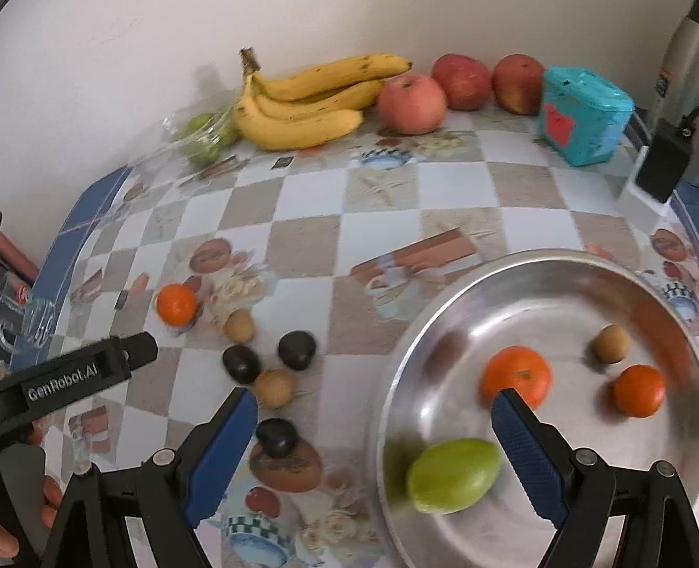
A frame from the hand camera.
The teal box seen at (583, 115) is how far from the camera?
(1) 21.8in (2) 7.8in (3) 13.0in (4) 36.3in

(2)

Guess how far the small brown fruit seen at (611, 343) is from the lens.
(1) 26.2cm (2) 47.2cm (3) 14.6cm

(3)

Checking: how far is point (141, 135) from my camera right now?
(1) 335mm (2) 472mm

(2)

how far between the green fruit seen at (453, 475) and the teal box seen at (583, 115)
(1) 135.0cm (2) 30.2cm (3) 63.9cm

(2)

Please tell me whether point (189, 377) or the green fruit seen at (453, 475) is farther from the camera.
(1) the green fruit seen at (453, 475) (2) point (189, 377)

(2)

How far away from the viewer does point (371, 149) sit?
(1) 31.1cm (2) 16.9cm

(1)

